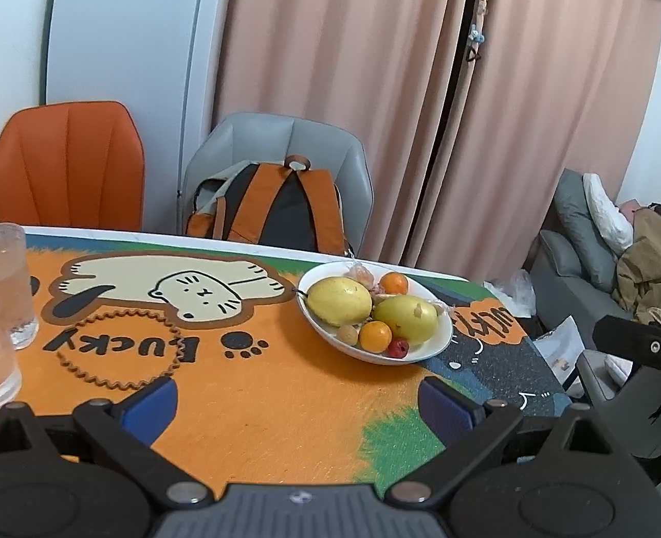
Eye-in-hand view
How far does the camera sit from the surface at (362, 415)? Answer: 36.8 cm.
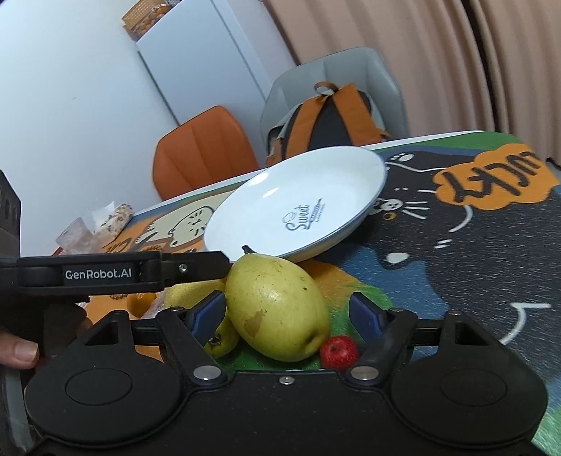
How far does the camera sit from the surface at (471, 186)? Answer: 21.5 cm.
